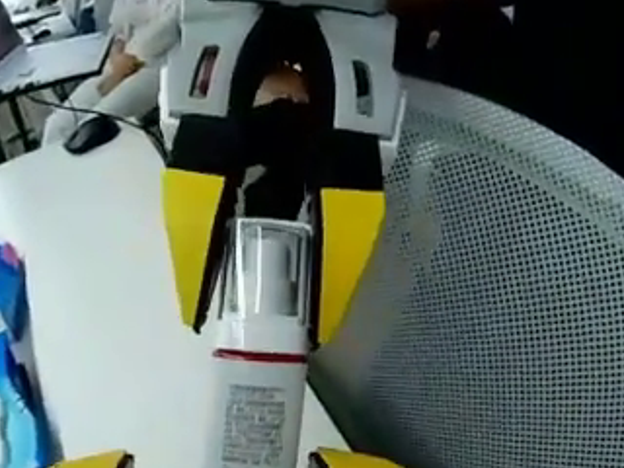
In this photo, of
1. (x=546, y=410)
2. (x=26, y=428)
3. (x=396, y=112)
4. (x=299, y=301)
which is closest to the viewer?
(x=299, y=301)

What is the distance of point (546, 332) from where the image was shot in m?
0.20

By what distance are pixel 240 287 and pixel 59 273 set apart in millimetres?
356

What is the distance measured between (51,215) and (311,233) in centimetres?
45.9

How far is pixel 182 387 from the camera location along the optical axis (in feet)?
0.96

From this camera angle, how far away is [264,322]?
0.358 feet

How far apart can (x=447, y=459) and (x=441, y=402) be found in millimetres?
42

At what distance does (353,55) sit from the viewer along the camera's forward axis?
0.14m

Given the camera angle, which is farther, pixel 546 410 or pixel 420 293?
pixel 420 293

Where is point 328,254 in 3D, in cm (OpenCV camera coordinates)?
(0.5, 0.6, 12.0)

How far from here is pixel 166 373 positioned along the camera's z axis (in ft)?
0.99

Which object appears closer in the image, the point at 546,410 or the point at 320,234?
the point at 320,234

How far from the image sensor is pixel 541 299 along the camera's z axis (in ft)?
0.68

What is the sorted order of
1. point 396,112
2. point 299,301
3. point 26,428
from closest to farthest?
point 299,301, point 396,112, point 26,428

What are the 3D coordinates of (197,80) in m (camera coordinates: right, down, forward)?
(-0.038, -0.055, 0.135)

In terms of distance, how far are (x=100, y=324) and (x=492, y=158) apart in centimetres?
34.0

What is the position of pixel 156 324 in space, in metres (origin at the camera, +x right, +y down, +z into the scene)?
(-0.135, 0.079, 0.337)

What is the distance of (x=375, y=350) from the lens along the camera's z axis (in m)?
0.29

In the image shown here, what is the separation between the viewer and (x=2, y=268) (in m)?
0.32

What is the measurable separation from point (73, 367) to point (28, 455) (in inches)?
3.86

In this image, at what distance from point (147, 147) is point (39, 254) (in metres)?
0.24

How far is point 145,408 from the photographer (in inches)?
10.84

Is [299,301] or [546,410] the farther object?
[546,410]
